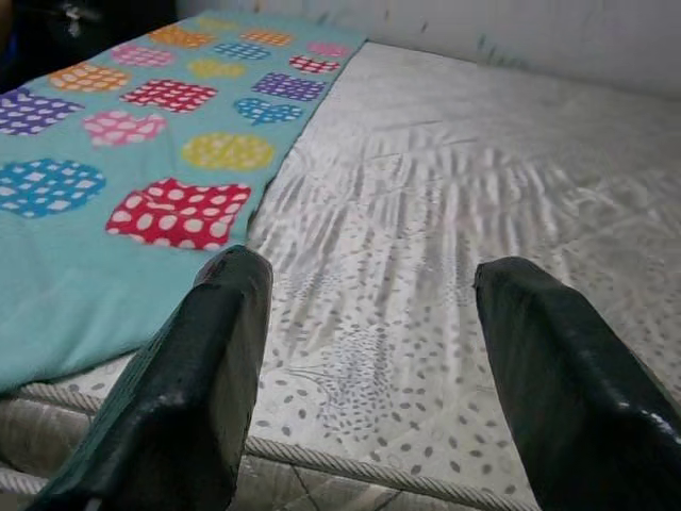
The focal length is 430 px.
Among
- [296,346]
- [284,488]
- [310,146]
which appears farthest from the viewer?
[310,146]

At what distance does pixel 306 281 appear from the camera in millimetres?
448

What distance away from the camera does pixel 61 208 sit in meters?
0.487

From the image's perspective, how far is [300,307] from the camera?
419mm

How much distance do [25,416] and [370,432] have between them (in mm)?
246

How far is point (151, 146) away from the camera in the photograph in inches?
24.87

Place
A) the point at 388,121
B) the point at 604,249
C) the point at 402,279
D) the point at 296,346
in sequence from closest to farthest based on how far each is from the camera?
1. the point at 296,346
2. the point at 402,279
3. the point at 604,249
4. the point at 388,121

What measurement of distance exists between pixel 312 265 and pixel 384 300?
0.088 m

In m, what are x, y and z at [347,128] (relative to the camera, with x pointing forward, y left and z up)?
(0.784, -0.013, 0.223)

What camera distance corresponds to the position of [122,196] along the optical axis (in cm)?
52.1

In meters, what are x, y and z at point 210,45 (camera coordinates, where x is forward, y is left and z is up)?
(1.056, 0.317, 0.504)

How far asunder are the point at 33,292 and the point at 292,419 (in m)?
0.256

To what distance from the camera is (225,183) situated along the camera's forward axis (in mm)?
573

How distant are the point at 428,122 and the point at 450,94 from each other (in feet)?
0.759

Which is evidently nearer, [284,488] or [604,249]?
[284,488]

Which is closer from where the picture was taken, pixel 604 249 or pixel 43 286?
pixel 43 286

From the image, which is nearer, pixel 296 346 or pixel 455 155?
pixel 296 346

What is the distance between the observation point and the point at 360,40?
4.349ft

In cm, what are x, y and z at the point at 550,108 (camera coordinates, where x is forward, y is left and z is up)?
(107.1, -52.0, 35.6)

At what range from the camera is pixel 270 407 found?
332mm

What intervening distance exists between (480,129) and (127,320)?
745 millimetres

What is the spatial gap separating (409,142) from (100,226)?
515 mm

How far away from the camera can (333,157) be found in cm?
68.6
